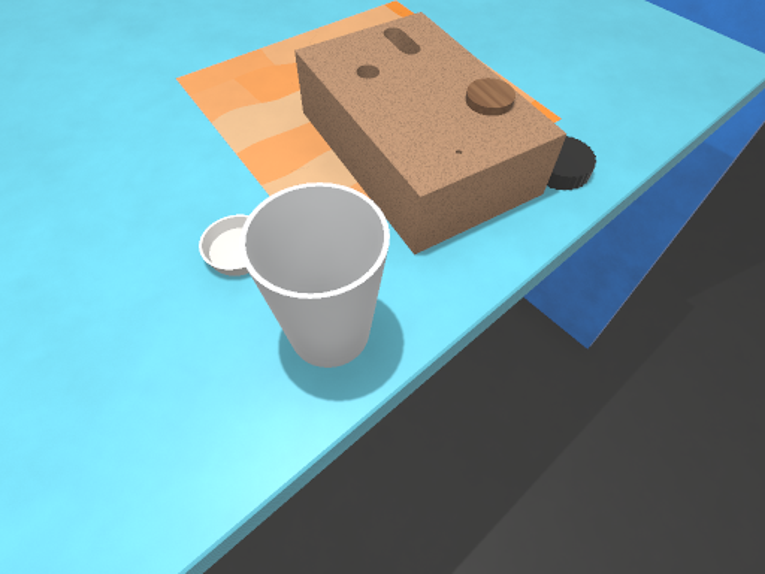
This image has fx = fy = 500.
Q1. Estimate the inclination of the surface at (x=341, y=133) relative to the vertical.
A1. 0 degrees

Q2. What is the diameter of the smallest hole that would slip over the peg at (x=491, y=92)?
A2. 0.039 meters

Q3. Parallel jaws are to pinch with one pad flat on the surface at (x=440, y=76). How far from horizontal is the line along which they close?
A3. 90 degrees

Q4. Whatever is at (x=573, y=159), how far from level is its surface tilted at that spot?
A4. 0 degrees

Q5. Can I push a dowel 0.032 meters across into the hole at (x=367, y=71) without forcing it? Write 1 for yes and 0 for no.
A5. 0

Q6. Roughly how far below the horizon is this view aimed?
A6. 56 degrees

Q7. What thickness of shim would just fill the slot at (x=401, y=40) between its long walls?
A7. 0.019 meters

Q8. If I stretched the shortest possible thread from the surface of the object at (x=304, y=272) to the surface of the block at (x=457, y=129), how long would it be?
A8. 0.058 meters

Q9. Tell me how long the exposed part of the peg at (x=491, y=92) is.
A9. 0.007 meters

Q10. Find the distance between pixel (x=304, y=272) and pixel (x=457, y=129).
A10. 0.163 meters

